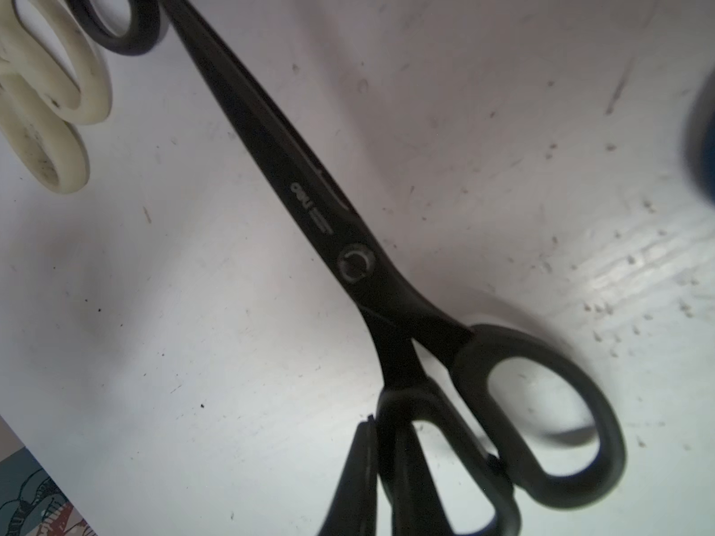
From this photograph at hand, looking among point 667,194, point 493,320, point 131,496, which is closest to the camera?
point 667,194

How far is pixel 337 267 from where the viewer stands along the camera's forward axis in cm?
7.7

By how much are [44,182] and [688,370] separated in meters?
0.28

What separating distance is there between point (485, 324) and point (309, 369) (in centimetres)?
7.9

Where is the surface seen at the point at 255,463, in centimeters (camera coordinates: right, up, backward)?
(-5.8, -10.5, -17.8)

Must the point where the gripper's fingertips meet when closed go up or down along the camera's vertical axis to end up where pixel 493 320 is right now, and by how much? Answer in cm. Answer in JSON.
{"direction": "up", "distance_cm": 3.4}

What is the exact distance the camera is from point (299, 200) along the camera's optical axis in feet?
0.25

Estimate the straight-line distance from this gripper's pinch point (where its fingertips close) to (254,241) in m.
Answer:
0.08

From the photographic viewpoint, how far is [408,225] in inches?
3.80

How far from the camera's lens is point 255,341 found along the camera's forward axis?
0.474 feet

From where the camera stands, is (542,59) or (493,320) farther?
(493,320)

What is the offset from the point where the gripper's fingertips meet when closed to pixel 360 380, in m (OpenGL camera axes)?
(-0.006, 0.006, -0.031)

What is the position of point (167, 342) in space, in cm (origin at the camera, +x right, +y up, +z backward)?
(-10.5, -3.9, -17.6)

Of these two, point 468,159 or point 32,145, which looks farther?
point 32,145

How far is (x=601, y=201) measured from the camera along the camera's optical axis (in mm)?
73

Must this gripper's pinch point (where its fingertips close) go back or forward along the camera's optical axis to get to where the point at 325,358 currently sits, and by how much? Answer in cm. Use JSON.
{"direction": "forward", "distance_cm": 3.5}

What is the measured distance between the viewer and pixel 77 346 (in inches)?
8.83

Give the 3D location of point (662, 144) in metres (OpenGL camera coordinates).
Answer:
(0.071, 0.027, -0.065)

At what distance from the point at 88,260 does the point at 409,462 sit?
205 millimetres

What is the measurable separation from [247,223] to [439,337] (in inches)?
3.39

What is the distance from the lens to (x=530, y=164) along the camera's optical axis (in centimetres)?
7.7

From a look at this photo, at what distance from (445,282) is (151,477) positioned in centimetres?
28.0

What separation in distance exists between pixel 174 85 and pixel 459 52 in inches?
4.17

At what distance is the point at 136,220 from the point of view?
0.15 meters

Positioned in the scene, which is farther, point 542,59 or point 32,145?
point 32,145

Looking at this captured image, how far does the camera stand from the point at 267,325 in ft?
0.45

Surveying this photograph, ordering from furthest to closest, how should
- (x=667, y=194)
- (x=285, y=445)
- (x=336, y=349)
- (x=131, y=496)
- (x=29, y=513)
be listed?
(x=29, y=513) → (x=131, y=496) → (x=285, y=445) → (x=336, y=349) → (x=667, y=194)
